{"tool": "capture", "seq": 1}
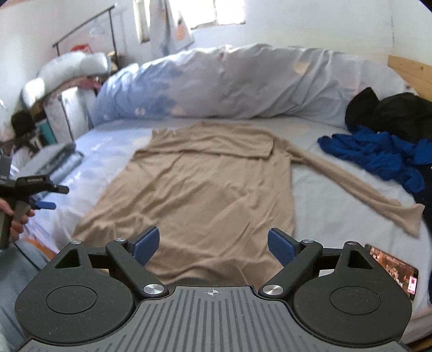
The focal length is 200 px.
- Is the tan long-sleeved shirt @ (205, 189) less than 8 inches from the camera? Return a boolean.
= false
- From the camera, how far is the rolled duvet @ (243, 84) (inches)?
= 29.9
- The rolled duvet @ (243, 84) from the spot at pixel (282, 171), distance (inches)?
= 18.2
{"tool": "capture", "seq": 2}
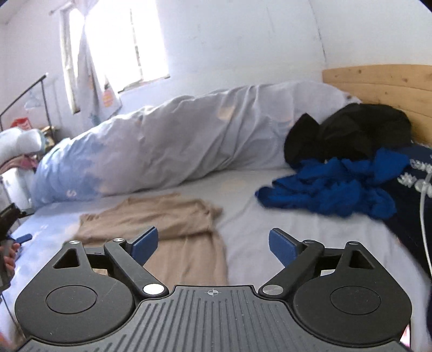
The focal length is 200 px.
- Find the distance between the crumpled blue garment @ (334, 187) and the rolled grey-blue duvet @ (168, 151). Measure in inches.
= 22.5
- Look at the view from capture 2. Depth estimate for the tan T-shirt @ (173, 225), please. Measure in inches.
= 19.0
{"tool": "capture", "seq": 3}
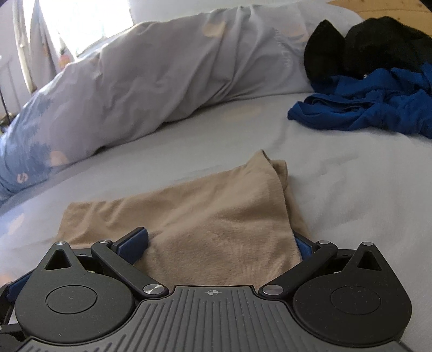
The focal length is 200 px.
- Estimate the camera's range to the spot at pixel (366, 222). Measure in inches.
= 4.6
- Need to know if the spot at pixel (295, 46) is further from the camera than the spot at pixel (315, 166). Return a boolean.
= true
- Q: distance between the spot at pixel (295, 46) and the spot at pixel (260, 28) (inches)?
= 4.2
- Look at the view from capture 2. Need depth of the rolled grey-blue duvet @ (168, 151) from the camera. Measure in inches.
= 28.6
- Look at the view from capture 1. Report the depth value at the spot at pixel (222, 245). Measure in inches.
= 13.7
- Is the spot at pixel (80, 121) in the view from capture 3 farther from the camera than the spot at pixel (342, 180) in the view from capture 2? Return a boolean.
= false
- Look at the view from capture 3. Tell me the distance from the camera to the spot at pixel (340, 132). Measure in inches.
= 9.3
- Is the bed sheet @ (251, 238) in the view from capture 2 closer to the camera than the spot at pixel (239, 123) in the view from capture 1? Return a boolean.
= true
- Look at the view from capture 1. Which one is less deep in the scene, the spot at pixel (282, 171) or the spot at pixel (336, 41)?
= spot at pixel (282, 171)
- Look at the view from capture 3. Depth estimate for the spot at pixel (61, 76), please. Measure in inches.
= 16.6
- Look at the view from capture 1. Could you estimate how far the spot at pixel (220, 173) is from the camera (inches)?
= 19.7
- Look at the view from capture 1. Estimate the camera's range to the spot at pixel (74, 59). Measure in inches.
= 40.5
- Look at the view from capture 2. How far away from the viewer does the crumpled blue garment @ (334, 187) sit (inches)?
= 18.7
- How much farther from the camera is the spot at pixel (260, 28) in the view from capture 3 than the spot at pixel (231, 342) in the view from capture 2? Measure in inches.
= 15.1
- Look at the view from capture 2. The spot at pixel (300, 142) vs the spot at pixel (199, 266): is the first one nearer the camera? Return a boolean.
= false
